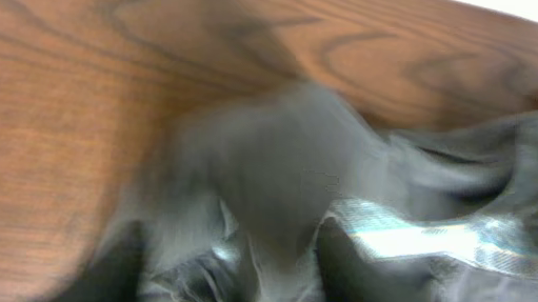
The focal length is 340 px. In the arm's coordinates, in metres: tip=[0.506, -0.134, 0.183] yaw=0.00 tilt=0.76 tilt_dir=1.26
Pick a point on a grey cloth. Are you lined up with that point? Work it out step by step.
Grey cloth: at (442, 200)
Spot straight below the gripper: (164, 217)
Error right in the image ≈ 0.245 m
Error up in the image ≈ 0.016 m
Image right, in the arm's axes = (cos(yaw), sin(yaw)) = (cos(0.00), sin(0.00)) = (1.000, 0.000)
Image up, in the arm's axes = (-sin(yaw), cos(yaw)) = (0.000, 1.000)
Move = error right × image right + error up × image up = 0.245 × (1.000, 0.000) + 0.016 × (0.000, 1.000) = (0.245, 0.016) m
Target = tip + move = (0.506, -0.134) + (0.245, 0.016) = (0.751, -0.118) m
Length of the move = √(0.245² + 0.016²) = 0.246 m
Lined up (within 0.02 m)? 0.246 ≥ 0.02, so no
